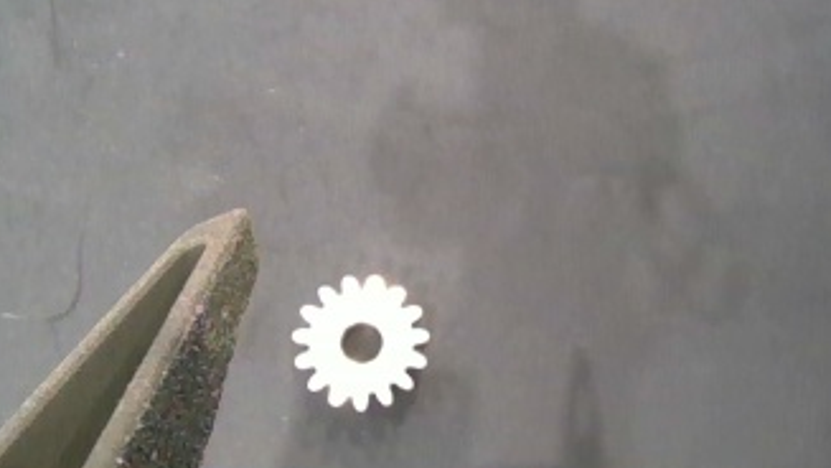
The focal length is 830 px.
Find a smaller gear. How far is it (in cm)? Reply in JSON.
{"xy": [362, 339], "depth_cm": 31.6}
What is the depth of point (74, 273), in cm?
32.8
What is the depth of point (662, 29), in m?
0.368
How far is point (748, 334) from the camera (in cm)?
36.0
